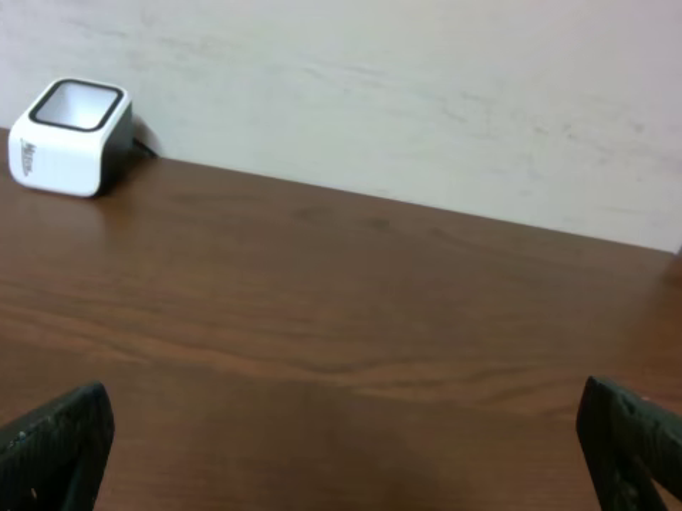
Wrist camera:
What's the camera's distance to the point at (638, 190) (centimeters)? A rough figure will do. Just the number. 60
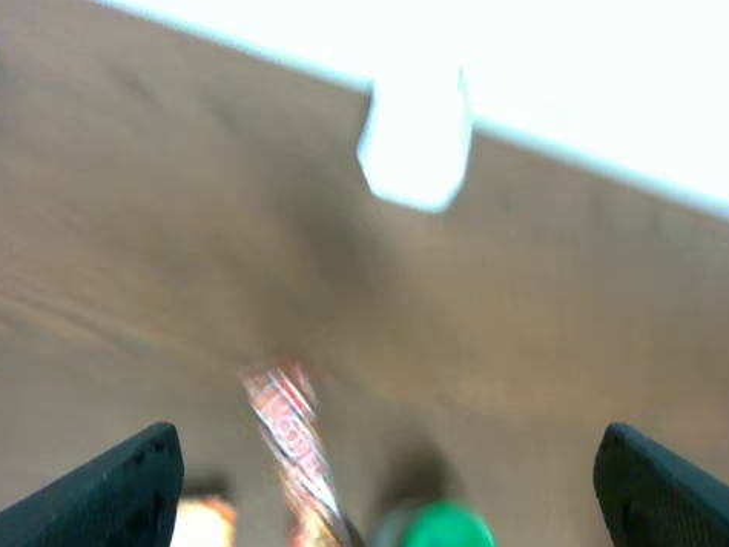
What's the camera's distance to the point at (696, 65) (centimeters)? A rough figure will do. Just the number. 51
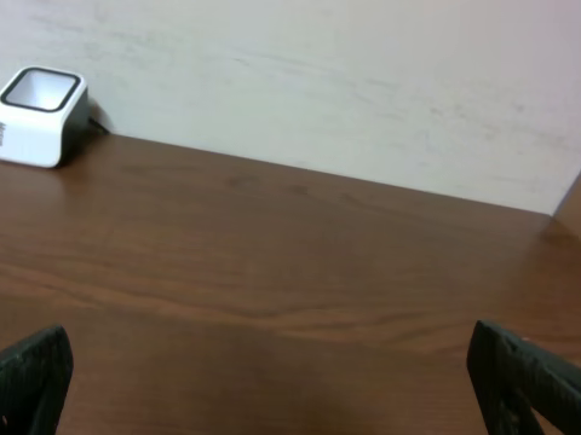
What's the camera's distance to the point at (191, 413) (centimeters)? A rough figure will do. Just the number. 24
